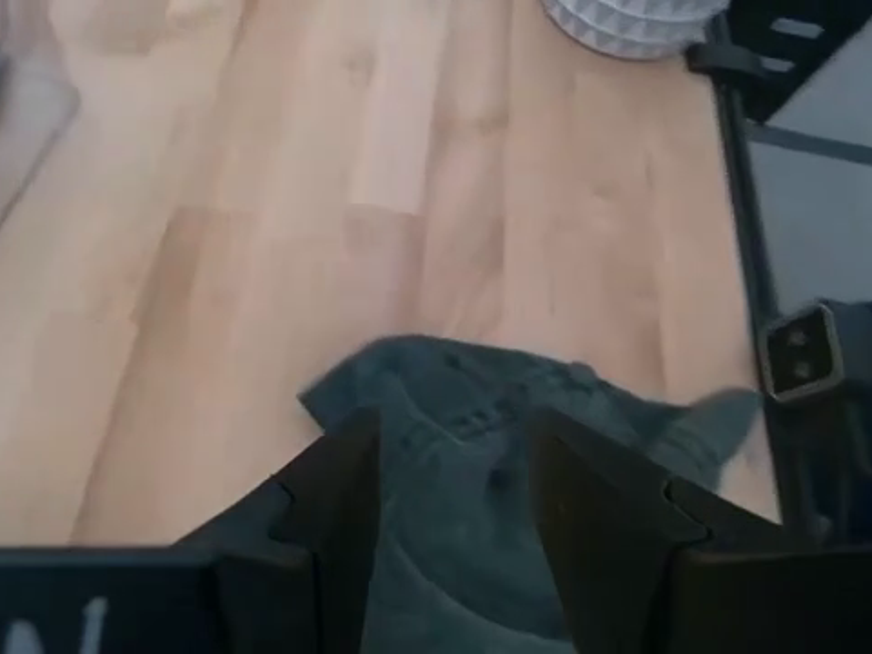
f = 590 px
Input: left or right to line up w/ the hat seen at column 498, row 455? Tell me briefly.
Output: Right, I think.
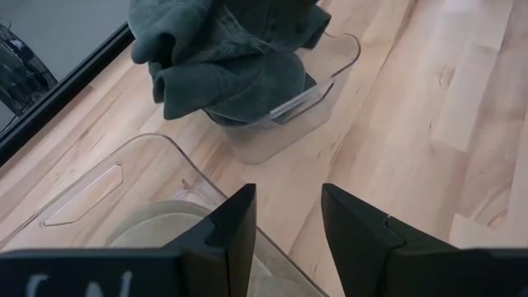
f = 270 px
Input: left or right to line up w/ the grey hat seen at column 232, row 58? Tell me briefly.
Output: Left, I think.
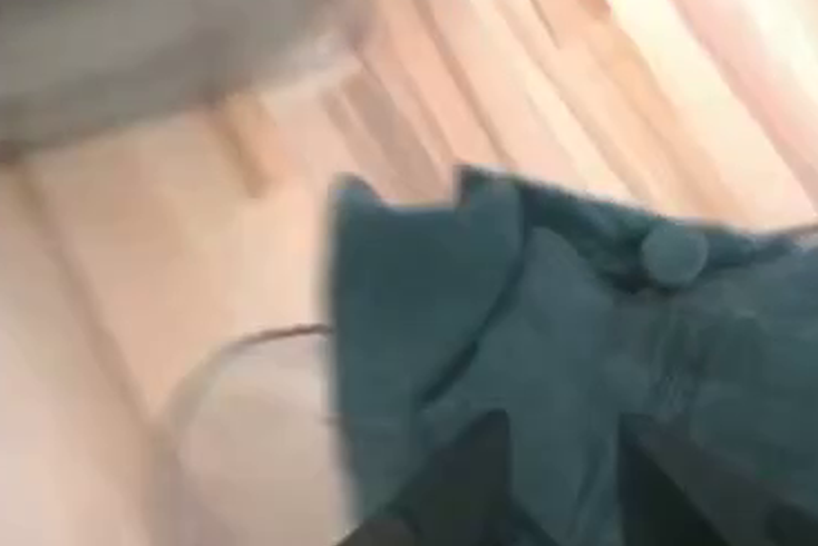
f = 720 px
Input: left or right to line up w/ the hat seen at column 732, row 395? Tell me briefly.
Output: Right, I think.
